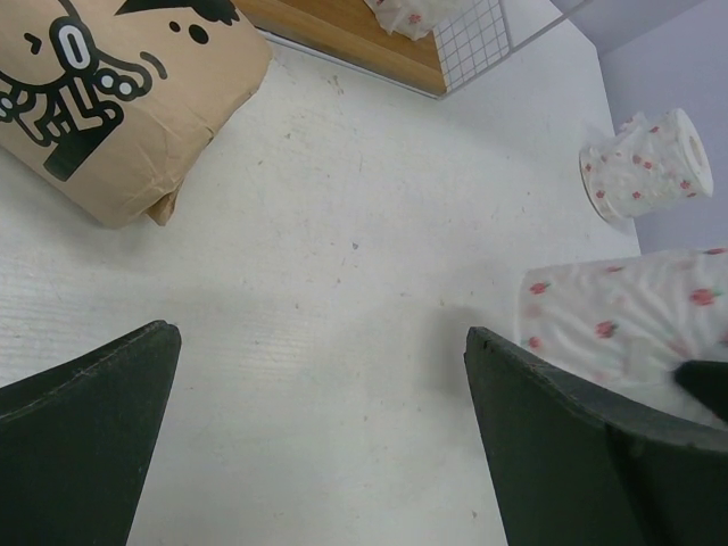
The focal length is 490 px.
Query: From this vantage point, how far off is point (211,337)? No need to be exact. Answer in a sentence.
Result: Relative to the camera, point (211,337) sits at a depth of 0.25 meters.
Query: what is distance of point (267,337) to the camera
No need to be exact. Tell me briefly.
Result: The picture puts point (267,337) at a depth of 0.28 meters.
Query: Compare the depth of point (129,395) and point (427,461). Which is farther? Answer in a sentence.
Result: Seen from the camera, of point (129,395) and point (427,461) the further one is point (427,461).
